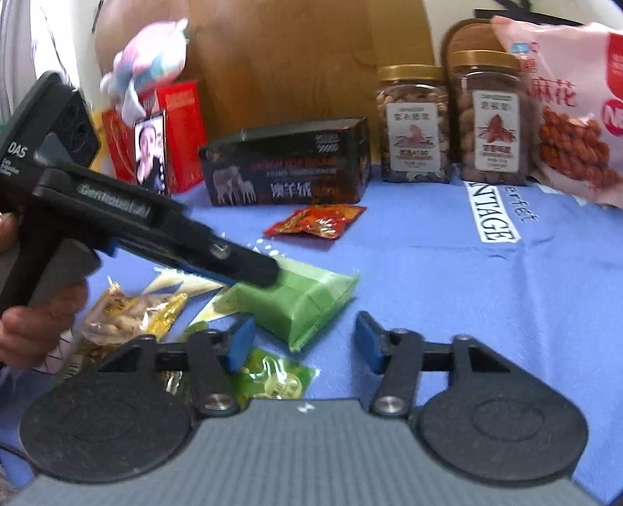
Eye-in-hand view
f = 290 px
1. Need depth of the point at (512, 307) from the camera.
139 mm
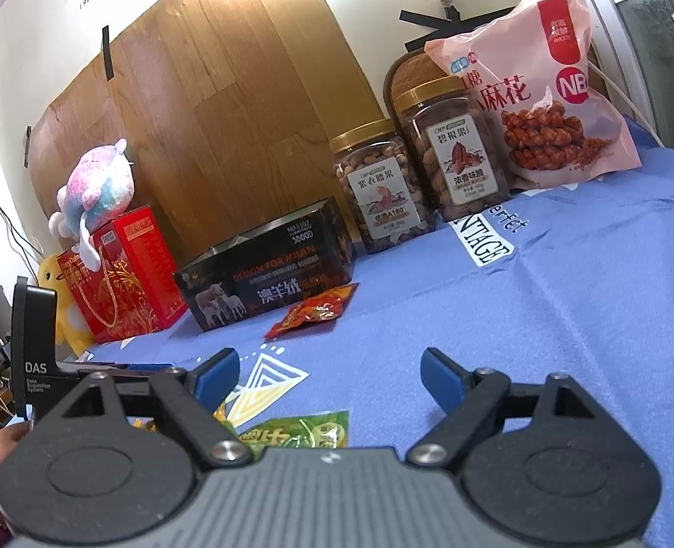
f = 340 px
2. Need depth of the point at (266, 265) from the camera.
363 mm
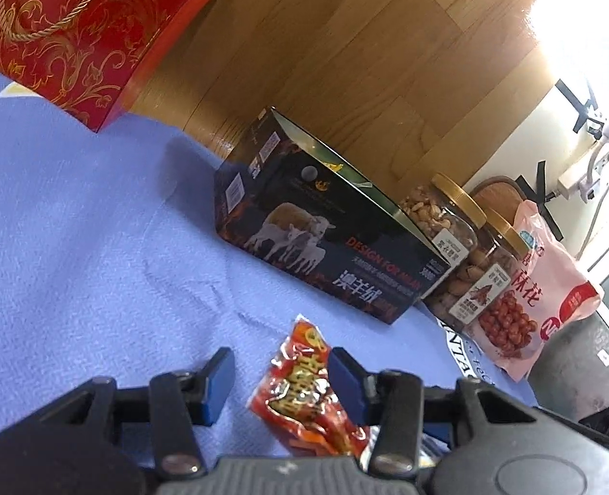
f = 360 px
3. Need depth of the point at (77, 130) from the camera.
206 mm
